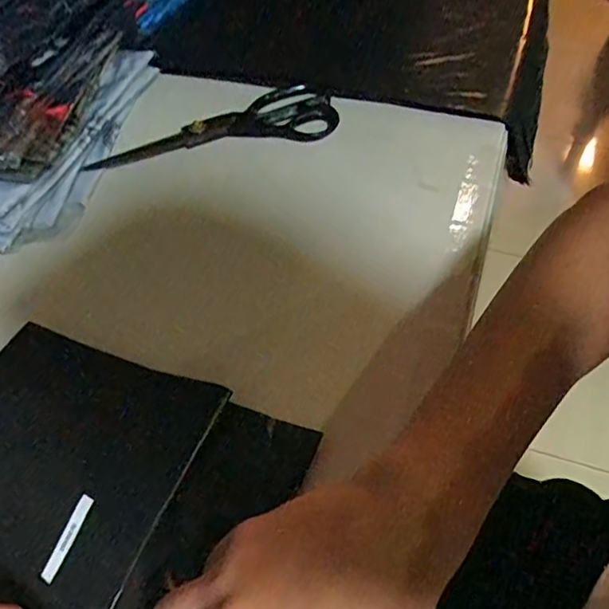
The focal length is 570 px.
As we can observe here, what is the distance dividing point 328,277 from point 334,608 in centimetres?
25.0

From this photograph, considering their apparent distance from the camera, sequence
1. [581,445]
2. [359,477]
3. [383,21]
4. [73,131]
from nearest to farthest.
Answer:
1. [359,477]
2. [73,131]
3. [383,21]
4. [581,445]

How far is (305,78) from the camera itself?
1107 millimetres

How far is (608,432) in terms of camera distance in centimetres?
110.3

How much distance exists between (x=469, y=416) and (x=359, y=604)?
10.0cm

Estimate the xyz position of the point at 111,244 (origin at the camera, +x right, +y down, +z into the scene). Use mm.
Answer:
(-156, -49, 465)

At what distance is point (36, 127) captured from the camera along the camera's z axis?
44.2cm

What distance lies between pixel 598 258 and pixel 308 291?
0.20 metres

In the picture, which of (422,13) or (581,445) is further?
(581,445)

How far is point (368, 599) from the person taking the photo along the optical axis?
0.766 ft

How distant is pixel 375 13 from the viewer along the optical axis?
86.3 centimetres

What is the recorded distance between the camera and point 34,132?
1.446 feet

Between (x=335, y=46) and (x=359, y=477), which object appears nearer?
(x=359, y=477)

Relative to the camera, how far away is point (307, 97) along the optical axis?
544 mm

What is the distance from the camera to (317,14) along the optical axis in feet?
3.14

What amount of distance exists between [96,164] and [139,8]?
157 mm

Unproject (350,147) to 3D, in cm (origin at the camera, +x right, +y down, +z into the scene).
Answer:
(4.1, -14.1, 51.3)

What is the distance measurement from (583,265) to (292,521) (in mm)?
208

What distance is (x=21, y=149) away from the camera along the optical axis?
0.43 m

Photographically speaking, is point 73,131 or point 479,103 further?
point 479,103

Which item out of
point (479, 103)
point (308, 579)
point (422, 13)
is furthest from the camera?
point (422, 13)

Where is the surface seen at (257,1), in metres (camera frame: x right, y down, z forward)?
(-0.082, -0.526, 0.995)

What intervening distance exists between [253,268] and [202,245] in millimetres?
45
